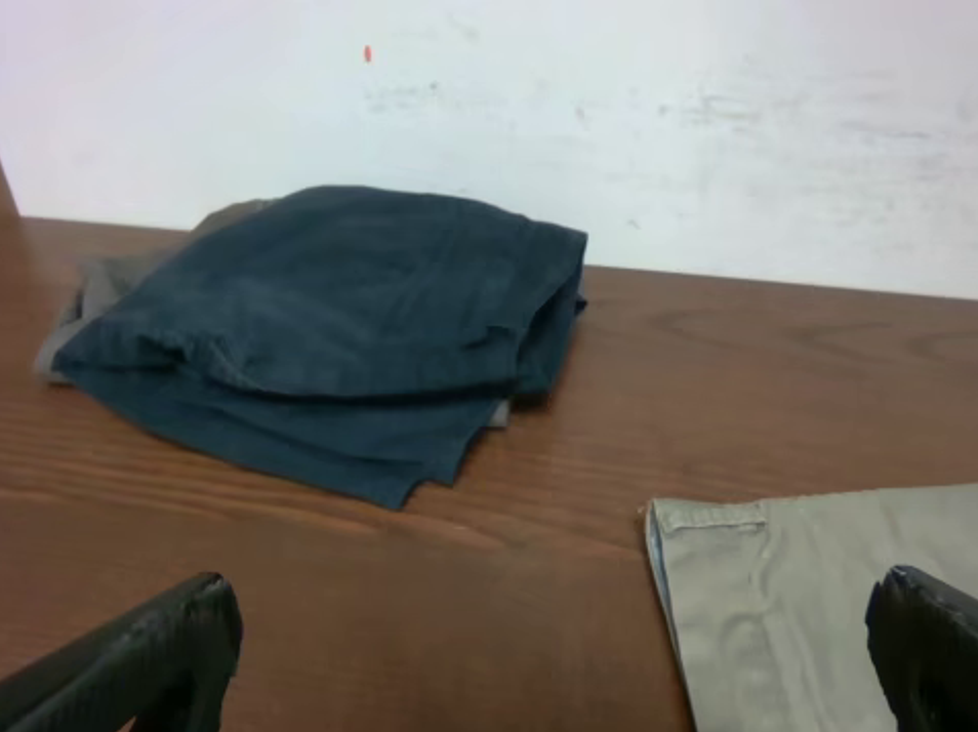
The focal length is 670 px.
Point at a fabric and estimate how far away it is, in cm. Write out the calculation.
Pixel: (320, 347)
Opposite edges: (151, 274), (550, 388)
Apparent span = sqrt((550 - 151)^2 + (388 - 274)^2) = 415 px
Physical span ≈ 25.4 cm
Distance = focal length * physical span / apparent span = 670 * 25.4 / 415 = 41.0 cm
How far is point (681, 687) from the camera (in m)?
0.265
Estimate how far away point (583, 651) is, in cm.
27.6
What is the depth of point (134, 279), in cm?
45.0
